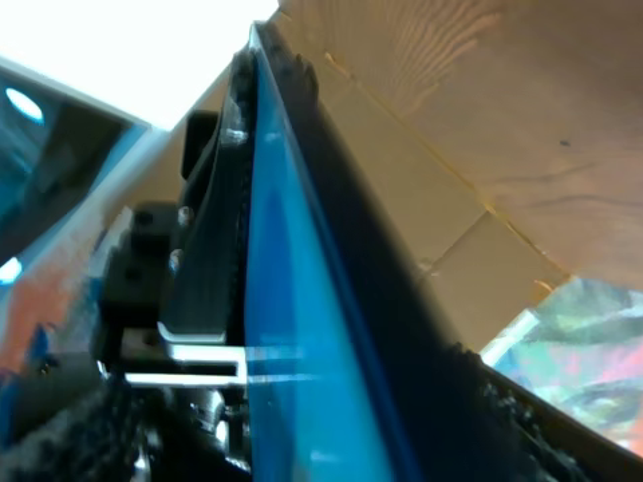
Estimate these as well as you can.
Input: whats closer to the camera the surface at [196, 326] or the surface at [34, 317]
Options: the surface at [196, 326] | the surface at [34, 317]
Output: the surface at [196, 326]
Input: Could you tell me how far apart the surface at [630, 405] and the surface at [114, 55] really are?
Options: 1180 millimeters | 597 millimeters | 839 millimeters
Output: 1180 millimeters
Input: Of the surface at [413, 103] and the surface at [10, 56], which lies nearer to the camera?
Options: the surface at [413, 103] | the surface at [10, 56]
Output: the surface at [10, 56]
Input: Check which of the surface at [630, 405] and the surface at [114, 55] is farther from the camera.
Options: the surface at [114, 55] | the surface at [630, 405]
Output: the surface at [630, 405]
